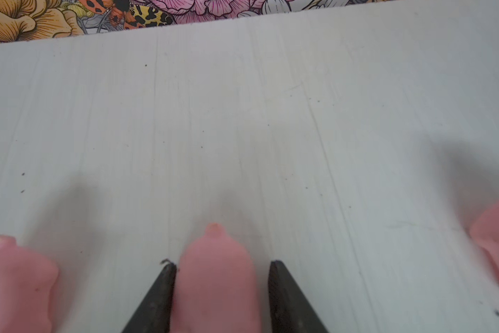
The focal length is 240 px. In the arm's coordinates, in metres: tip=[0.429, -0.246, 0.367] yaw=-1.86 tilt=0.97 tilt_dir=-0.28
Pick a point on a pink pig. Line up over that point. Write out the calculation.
Pink pig: pixel (215, 290)
Where the gripper would land: (223, 279)
Offset right in the picture ≈ -0.003 m
Offset up in the picture ≈ -0.003 m
Picture right, in the arm's axes = (cos(yaw), sin(yaw)) = (cos(-1.86), sin(-1.86)) = (-0.285, -0.958)
Picture up, in the arm's axes = (-sin(yaw), cos(yaw)) = (0.958, -0.285)
Move = offset right · picture right + offset up · picture up = -0.003 · (-0.285, -0.958) + (-0.003) · (0.958, -0.285) = (-0.002, 0.004) m
Goal = tip + move = (0.429, -0.246) + (-0.002, 0.004) = (0.427, -0.242) m
Distance to move = √((-0.002)² + 0.004²) = 0.004 m
Lined up already (within 0.02 m)? 0.004 < 0.02, so yes
